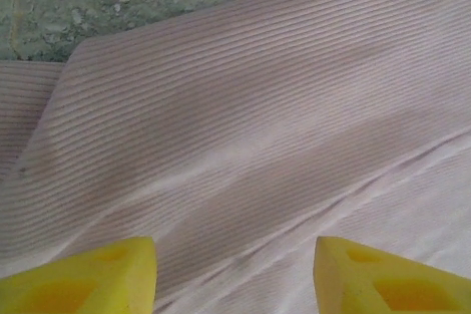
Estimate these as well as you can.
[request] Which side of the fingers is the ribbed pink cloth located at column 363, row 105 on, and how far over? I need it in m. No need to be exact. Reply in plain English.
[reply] Measured sideways from the fingers, the position of the ribbed pink cloth located at column 363, row 105 is 0.05m to the right.
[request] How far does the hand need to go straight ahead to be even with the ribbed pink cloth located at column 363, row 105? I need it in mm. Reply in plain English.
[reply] Only counting the approach direction, the ribbed pink cloth located at column 363, row 105 is forward of the fingertip plane by 61mm.
